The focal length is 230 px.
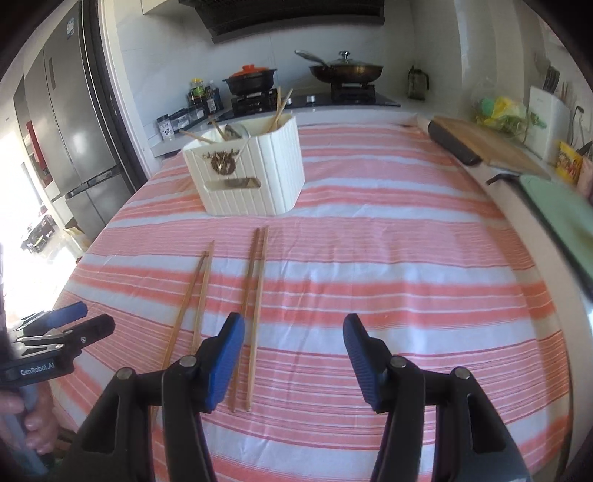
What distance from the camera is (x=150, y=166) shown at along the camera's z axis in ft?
2.52

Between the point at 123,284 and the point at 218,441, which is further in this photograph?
the point at 123,284

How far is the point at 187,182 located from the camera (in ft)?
1.58

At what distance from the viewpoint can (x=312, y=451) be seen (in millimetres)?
125

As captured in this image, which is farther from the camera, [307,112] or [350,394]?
[307,112]

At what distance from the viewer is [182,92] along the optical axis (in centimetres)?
87.3

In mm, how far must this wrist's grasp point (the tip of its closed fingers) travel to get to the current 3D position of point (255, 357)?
90

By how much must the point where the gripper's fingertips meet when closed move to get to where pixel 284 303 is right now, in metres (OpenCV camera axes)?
(-0.010, 0.011, 0.100)

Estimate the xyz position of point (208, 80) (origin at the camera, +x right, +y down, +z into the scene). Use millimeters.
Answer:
(-486, -1019, 961)

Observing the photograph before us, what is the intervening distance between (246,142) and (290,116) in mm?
116

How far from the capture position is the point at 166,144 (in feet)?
2.43

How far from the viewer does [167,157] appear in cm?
79.6

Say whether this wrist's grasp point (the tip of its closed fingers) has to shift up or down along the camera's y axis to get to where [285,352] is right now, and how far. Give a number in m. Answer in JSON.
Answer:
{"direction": "down", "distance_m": 0.050}

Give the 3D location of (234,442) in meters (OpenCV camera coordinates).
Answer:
(-0.048, 0.151, 0.135)

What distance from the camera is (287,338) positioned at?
20.1cm

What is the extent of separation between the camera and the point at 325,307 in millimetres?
219

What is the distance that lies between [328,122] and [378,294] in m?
0.64

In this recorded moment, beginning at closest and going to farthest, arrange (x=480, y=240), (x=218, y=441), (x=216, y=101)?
(x=218, y=441)
(x=480, y=240)
(x=216, y=101)

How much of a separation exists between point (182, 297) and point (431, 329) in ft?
0.91

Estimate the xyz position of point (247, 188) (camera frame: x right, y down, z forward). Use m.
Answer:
(-0.065, -0.097, 0.311)

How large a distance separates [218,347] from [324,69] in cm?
94.8

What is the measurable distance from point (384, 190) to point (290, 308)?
0.25 metres

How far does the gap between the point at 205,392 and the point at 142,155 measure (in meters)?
0.99

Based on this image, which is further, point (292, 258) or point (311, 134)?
point (311, 134)

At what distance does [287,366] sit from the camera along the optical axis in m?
0.18

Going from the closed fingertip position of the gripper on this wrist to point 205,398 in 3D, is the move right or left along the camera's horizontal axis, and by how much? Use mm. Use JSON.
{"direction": "left", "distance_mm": 30}

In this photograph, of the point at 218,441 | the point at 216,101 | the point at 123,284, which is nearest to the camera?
the point at 218,441
